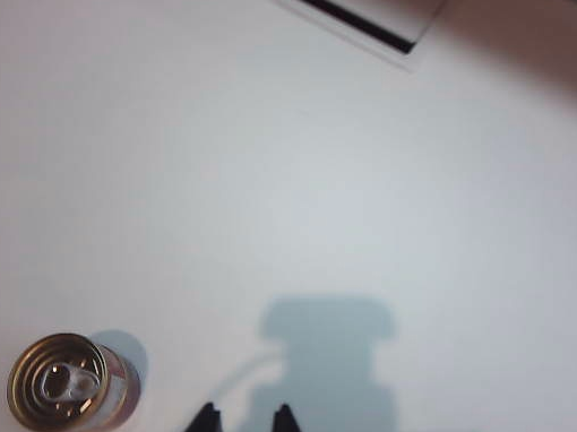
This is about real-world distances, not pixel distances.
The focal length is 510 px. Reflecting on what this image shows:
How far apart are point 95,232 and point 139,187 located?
4.7 cm

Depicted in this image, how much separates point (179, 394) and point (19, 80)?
29.3 cm

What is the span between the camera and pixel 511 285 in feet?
1.233

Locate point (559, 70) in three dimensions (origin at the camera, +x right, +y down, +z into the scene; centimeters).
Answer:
(23.4, -12.5, 44.4)

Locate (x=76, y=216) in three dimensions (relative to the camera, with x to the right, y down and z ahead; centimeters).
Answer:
(-16.1, 0.1, 39.5)

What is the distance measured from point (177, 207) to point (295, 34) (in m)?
0.189

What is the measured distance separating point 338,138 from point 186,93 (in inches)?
5.27

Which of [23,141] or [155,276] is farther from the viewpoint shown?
[23,141]

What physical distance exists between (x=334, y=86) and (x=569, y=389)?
0.290 m

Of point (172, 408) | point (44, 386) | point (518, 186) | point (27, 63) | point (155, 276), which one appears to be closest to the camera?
point (44, 386)

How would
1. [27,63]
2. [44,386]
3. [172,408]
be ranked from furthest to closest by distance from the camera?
[27,63], [172,408], [44,386]

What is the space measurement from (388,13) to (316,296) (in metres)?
0.269

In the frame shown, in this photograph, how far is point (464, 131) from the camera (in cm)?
42.3

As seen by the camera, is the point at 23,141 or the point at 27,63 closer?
the point at 23,141

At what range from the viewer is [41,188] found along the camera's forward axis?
0.404 meters

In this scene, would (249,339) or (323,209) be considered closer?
(249,339)

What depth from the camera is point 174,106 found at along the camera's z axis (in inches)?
16.96

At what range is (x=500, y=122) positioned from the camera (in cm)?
42.6

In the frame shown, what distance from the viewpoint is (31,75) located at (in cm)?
44.1

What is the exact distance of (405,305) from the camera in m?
0.370

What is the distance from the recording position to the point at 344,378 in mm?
352

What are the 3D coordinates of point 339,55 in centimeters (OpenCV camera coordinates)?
(4.5, -13.9, 45.0)

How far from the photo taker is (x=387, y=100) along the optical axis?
0.433 m
